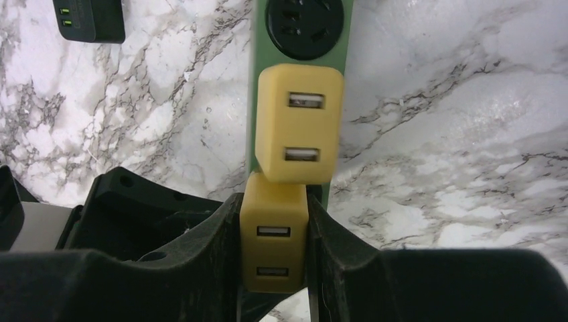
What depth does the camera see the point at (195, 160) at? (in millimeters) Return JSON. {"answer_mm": 303}
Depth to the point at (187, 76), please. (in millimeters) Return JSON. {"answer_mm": 271}
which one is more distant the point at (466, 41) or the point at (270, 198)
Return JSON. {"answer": "point at (466, 41)"}
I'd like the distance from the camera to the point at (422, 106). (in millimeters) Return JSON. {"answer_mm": 206}
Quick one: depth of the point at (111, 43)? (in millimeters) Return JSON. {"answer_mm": 281}
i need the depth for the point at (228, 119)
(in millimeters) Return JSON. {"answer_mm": 271}
